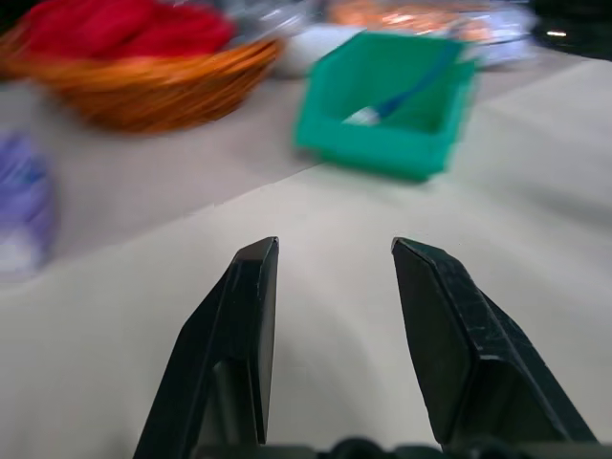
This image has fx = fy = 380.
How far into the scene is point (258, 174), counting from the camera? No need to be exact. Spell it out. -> twenty-eight centimetres
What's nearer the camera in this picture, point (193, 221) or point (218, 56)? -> point (193, 221)
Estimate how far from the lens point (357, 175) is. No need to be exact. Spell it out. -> twenty-eight centimetres
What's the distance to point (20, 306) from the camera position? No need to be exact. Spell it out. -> eighteen centimetres
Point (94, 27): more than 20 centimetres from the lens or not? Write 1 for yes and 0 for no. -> 1
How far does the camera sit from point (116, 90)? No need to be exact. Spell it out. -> twenty-seven centimetres
